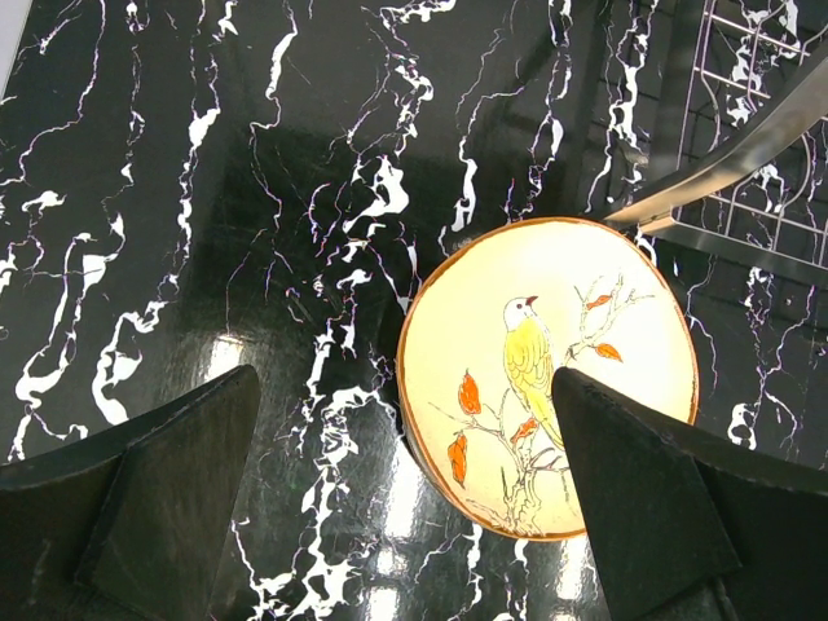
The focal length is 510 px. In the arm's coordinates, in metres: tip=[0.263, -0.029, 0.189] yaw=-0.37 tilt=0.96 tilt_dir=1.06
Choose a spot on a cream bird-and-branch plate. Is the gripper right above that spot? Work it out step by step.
Cream bird-and-branch plate: at (541, 296)
Spot straight below the gripper: (359, 368)
Offset right in the picture: about 0.115 m
Offset up in the picture: about 0.048 m
Picture right, in the arm's axes = (cos(yaw), sin(yaw)) = (cos(-0.37), sin(-0.37)) = (0.932, -0.362)
Picture up, in the arm's axes = (-sin(yaw), cos(yaw)) = (0.362, 0.932)
Move = offset right * picture right + offset up * picture up = 0.115 * (0.932, -0.362) + 0.048 * (0.362, 0.932) = (0.125, 0.003) m
Goal = tip + move = (0.263, -0.029) + (0.125, 0.003) = (0.388, -0.026) m
Distance to move = sqrt(0.125^2 + 0.003^2) = 0.125 m
Lined up (within 0.02 m)? 0.125 >= 0.02, so no
